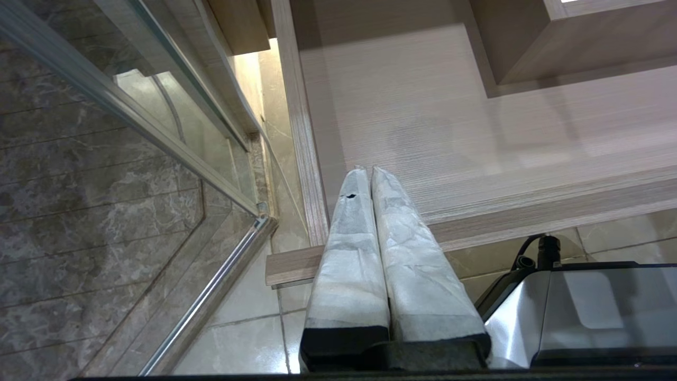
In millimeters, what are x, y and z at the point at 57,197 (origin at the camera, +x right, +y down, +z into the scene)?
(-515, 3, 644)

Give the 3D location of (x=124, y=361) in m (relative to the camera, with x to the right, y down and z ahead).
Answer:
(-0.338, 0.268, 0.555)

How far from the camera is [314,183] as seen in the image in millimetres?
271

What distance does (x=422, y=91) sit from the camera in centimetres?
43.3

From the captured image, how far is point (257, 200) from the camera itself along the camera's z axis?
2.033ft

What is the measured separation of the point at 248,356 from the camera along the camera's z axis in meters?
0.576

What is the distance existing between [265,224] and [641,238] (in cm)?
69.9

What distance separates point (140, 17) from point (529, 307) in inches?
19.23

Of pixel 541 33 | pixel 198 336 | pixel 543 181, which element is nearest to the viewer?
pixel 541 33

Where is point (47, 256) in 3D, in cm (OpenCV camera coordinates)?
(-50.5, 10.8, 61.0)

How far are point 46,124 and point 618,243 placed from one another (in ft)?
3.720

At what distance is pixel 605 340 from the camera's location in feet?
1.217

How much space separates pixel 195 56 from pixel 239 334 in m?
0.440

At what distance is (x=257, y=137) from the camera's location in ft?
2.151

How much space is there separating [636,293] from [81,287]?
807mm

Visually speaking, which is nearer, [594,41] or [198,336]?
[594,41]

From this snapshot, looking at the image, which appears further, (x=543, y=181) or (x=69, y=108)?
(x=69, y=108)

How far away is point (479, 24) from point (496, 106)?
0.368ft

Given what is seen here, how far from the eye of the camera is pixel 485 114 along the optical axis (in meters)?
0.425

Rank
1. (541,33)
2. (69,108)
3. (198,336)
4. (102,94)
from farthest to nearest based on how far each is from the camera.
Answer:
(69,108), (198,336), (541,33), (102,94)

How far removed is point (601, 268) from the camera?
1.273ft

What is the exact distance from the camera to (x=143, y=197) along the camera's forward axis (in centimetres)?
64.1

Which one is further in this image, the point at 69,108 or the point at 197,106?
the point at 69,108
